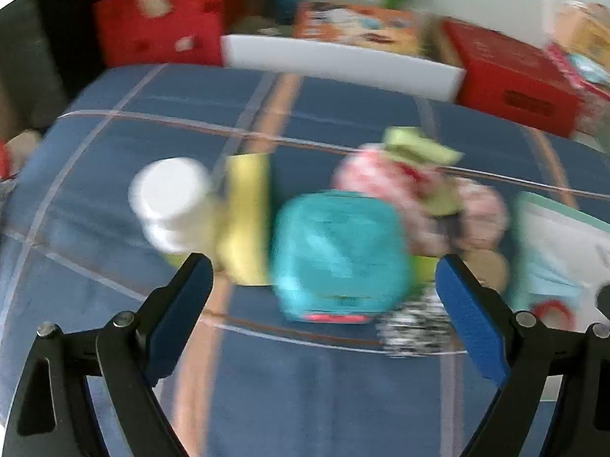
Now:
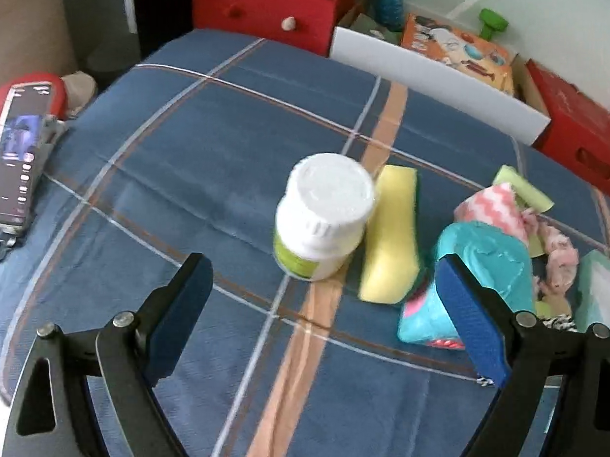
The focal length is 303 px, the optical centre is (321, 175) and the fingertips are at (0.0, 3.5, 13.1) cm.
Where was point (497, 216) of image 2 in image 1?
[367, 180]
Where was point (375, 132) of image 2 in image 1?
[262, 126]
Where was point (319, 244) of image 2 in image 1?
[175, 238]
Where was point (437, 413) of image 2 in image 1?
[349, 391]
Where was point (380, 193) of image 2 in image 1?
[232, 182]
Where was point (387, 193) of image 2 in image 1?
[236, 181]
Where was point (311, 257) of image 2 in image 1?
[177, 250]
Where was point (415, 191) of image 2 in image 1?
[269, 174]
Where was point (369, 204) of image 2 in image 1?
[195, 195]
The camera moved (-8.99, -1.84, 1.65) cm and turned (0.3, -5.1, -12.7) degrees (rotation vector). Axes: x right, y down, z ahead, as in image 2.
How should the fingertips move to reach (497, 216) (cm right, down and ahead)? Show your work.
Match in image 1: (367, 180)
Lens distortion: too large to triangulate
Depth by eye ≈ 22.4 cm
Right of the camera ≈ 14.8 cm
Down from the camera ≈ 3.4 cm
Offset = (right, down, depth) - fingertips = (14.8, 3.4, 22.4) - (0.0, 3.5, 13.1) = (14.8, -0.1, 9.3) cm
If I closed now, would that point be between the fingertips? no
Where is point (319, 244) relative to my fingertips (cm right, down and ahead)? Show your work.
Match in image 1: (175, 238)
Lens distortion: too large to triangulate
Depth by eye ≈ 17.8 cm
Right of the camera = (x - centre x) × depth / focal length = (319 - 321) × 17.8 / 303 = -0.1 cm
Down from the camera = (y - centre y) × depth / focal length = (244 - 175) × 17.8 / 303 = 4.1 cm
Offset = (right, down, depth) - fingertips = (-0.1, 4.1, 17.8) - (0.0, 3.5, 13.1) = (-0.1, 0.6, 4.7) cm
If I closed now, would that point be between the fingertips? no
